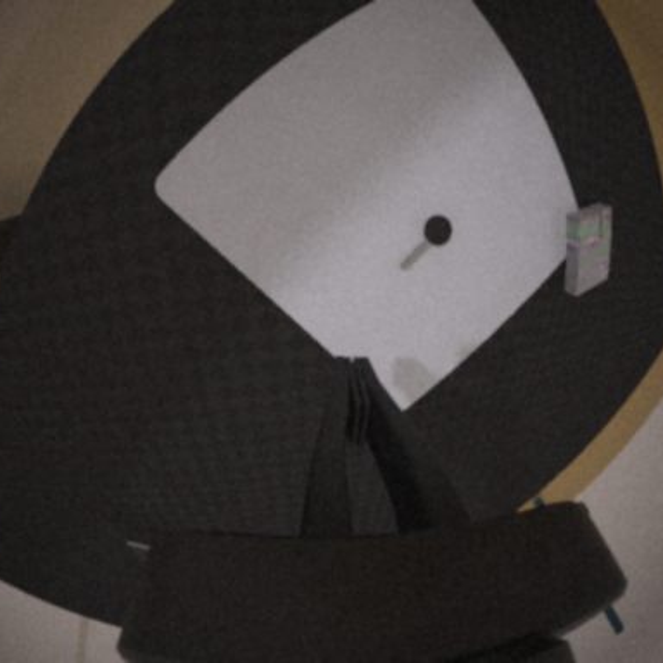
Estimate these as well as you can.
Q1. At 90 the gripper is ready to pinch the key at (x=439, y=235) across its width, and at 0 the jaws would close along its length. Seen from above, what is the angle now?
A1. roughly 56 deg

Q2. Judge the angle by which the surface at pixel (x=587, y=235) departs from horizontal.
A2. roughly 2 deg

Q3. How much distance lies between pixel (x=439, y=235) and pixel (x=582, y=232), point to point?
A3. roughly 165mm

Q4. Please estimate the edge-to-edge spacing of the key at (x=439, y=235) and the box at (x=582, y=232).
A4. roughly 145mm

